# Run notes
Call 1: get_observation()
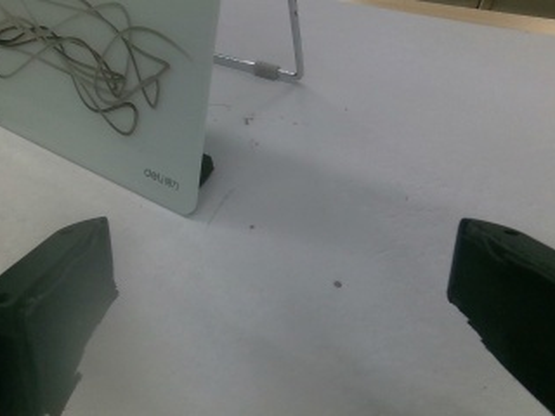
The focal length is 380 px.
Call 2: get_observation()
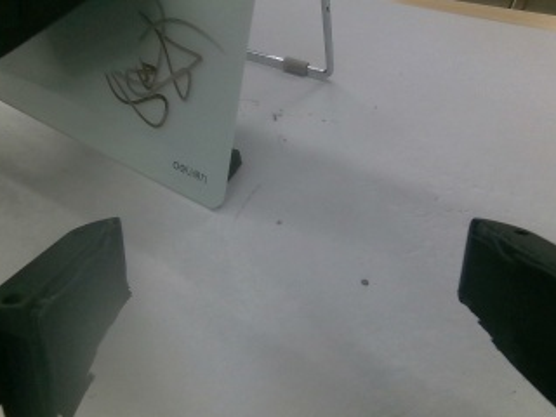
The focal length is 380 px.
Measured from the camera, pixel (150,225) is 0.17 metres away.
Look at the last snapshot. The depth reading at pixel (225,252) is 0.16 metres.
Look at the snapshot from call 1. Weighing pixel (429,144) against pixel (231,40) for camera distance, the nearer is pixel (429,144).
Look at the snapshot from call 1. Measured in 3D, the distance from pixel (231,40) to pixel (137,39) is 0.18 metres.
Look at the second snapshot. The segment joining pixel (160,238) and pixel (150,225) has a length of 0.01 metres.
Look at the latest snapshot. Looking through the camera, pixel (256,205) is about 0.18 metres away.
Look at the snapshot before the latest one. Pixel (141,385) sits 0.12 metres from the camera.
